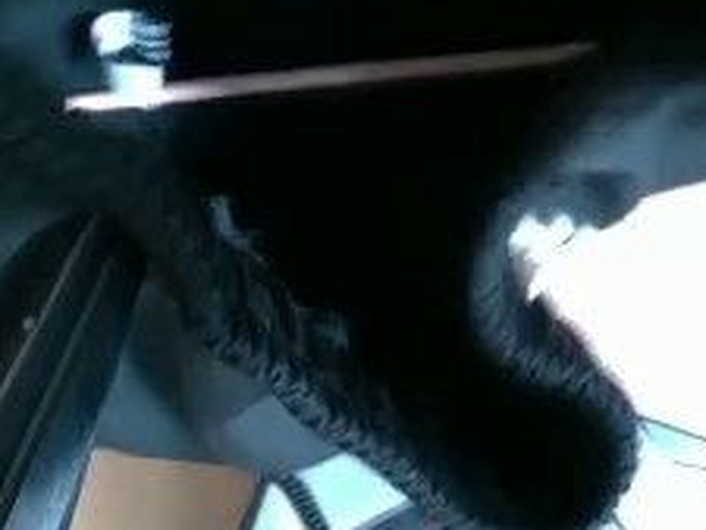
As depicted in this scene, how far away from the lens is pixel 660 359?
4.369 feet

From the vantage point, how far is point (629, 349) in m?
1.32

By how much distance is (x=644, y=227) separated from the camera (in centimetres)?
133.4

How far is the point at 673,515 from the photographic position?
1.04 meters

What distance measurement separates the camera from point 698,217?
4.393 ft

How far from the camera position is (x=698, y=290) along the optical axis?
4.392ft

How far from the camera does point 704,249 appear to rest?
1343mm

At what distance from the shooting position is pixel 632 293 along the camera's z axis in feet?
4.38
